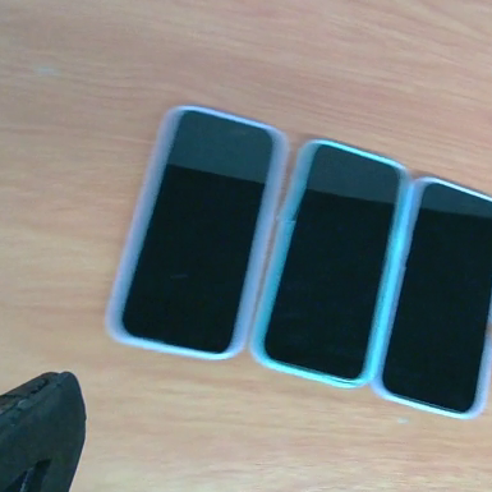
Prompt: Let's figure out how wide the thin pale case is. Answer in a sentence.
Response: Side to side, the width of the thin pale case is about 0.082 metres.

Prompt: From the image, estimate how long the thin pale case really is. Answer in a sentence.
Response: Lengthwise, the thin pale case comes in at around 0.155 metres.

